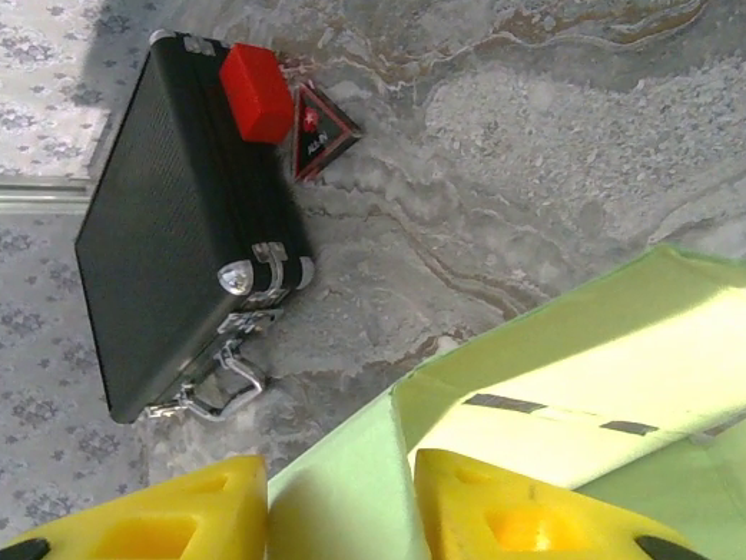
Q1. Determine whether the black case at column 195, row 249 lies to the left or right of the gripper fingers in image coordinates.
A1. left

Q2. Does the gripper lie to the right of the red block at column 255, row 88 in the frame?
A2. yes

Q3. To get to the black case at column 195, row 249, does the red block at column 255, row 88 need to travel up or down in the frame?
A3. down

